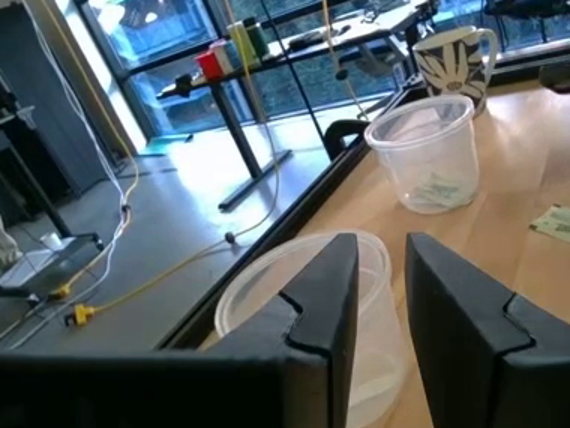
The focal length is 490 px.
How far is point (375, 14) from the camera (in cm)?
258.0
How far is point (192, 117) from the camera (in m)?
4.740
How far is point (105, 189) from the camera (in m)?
4.400
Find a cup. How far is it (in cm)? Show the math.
Location: (449, 56)
Endpoints: (416, 57), (491, 74)
Span in the image = √((491 − 416)² + (74 − 57)²) = 77 px
Actual span ≈ 10.1 cm
Depth = focal length × actual span ÷ span in the image = 490 × 10.1 ÷ 77 = 64.3 cm
